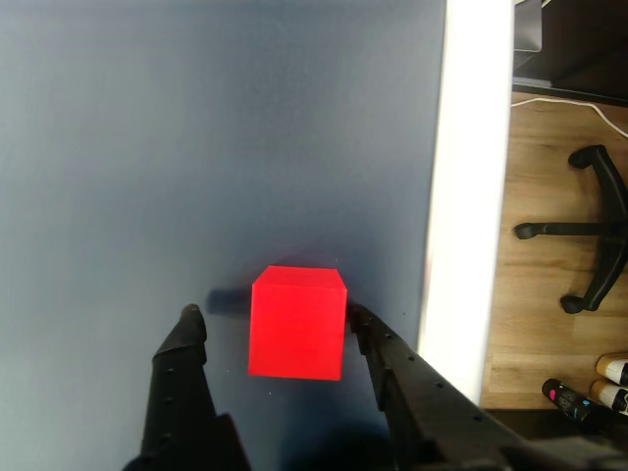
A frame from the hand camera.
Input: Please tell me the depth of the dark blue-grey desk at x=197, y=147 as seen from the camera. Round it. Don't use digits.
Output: Thirteen centimetres.
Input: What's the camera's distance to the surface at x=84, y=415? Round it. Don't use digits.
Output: Fourteen centimetres.
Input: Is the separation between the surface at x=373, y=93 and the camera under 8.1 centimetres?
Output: No.
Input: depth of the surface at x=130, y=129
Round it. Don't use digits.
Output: Thirteen centimetres.
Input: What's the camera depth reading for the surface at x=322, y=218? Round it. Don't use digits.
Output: Fourteen centimetres.
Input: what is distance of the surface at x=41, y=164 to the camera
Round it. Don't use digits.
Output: Thirteen centimetres.
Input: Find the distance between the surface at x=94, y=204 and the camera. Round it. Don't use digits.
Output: Thirteen centimetres.
